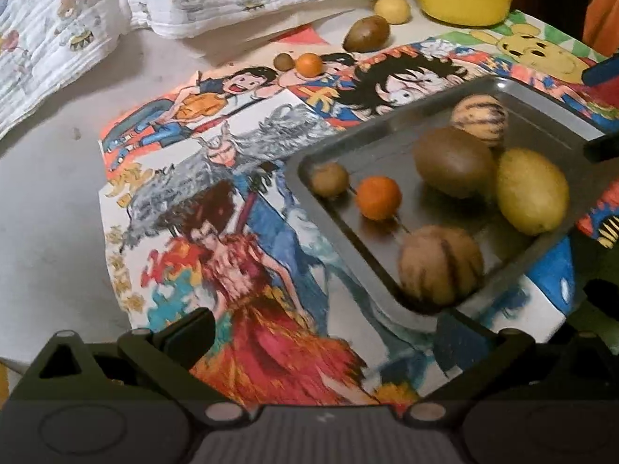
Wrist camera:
Question: Would the orange fruit at 378,195 need a longer hook than the yellow round fruit at 394,8 to pull it in to the camera?
Answer: no

Question: Using a heat-style depth colormap where near is light and far is dark, would the yellow round fruit at 394,8 or the orange fruit at 378,195 be the lighter patch? Answer the yellow round fruit at 394,8 or the orange fruit at 378,195.
Answer: the orange fruit

Question: Moving the yellow bowl at 448,0 away from the photo's centre by pulling: which side is the puller on, left or right?
Answer: right

